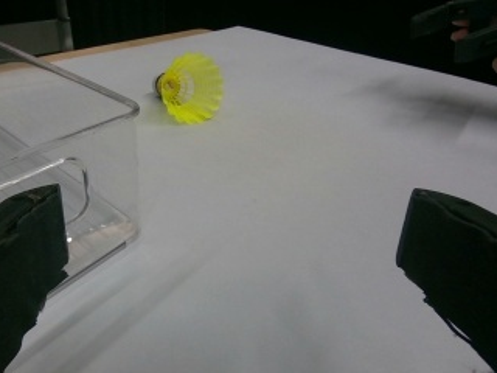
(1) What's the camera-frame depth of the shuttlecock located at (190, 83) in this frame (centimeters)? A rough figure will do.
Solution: 32 centimeters
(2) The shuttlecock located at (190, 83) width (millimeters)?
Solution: 63 millimeters
